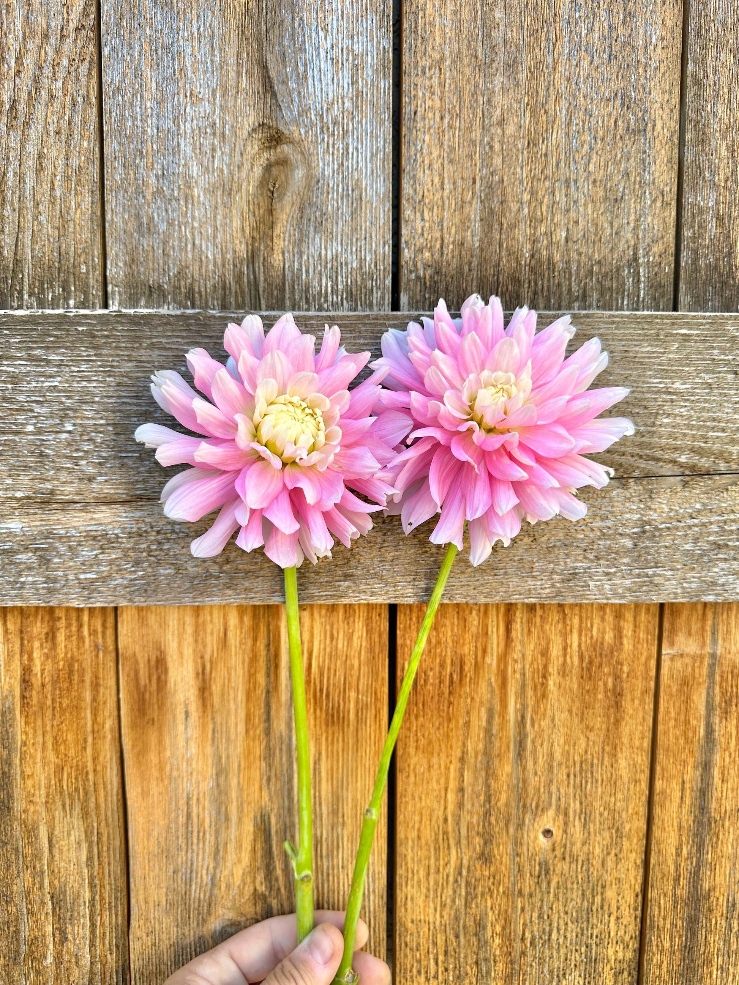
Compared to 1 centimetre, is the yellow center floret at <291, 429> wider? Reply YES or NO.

YES

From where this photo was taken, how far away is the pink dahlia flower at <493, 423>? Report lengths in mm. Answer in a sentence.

From the lens, the pink dahlia flower at <493, 423> is about 323 millimetres away.

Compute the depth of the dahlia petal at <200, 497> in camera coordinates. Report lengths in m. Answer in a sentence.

The dahlia petal at <200, 497> has a depth from the camera of 0.332 metres.

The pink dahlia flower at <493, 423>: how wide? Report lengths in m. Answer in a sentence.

The physical width of the pink dahlia flower at <493, 423> comes out to 0.105 metres.

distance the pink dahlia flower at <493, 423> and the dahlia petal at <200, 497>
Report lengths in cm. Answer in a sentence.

Measured in 3D, the distance from the pink dahlia flower at <493, 423> to the dahlia petal at <200, 497> is 12.7 centimetres.

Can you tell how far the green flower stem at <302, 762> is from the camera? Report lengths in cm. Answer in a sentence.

From the lens, the green flower stem at <302, 762> is about 36.1 centimetres away.

